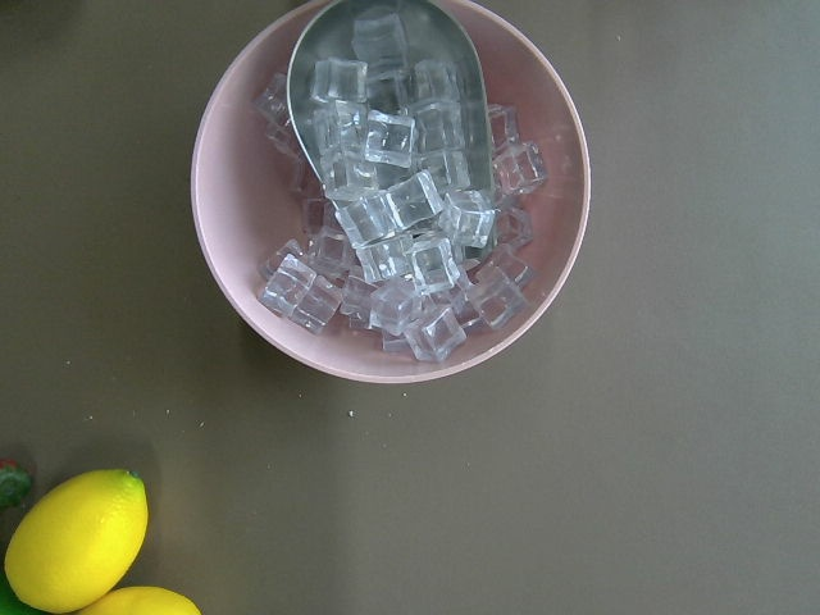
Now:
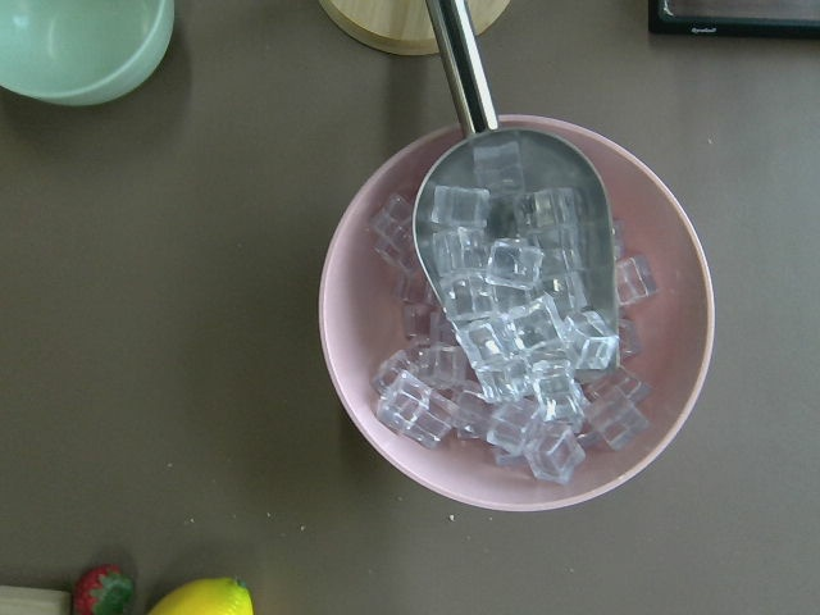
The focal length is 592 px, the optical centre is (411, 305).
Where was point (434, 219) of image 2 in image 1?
[316, 97]
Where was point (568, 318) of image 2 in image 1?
[447, 195]
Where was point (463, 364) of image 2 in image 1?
[350, 251]
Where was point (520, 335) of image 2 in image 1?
[398, 213]
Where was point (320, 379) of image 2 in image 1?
hidden
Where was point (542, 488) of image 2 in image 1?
[421, 366]
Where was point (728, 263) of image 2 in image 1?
[632, 162]
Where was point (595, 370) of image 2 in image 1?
[474, 249]
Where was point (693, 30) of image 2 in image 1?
out of view
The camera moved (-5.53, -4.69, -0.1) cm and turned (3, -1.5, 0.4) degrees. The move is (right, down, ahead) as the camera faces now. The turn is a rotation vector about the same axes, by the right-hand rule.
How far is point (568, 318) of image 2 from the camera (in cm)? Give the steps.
In image 1: (447, 195)
Lens distortion: small
Without the rotation = (447, 195) rotated by (-3, 1.5, -0.4) degrees = (462, 226)
Disparity in x = 462 - 568 = -106 px
Pixels from centre = 462 - 411 = 51 px
Depth = (focal length · move right - pixels from centre · move ahead) / disparity = (592 · (-5.53) - 51 · (-0.1)) / (-106) = (-3273.76 - (-5.1)) / (-106) = -3268.66 / (-106) = 30.8 cm
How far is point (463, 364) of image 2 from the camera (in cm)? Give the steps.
In image 1: (350, 251)
Lens distortion: small
Without the rotation = (350, 251) rotated by (-3, 1.5, -0.4) degrees = (366, 283)
Disparity in x = 366 - 463 = -97 px
Pixels from centre = 366 - 411 = -45 px
Depth = (focal length · move right - pixels from centre · move ahead) / disparity = (592 · (-5.53) - (-45) · (-0.1)) / (-97) = (-3273.76 - 4.5) / (-97) = -3278.26 / (-97) = 33.8 cm
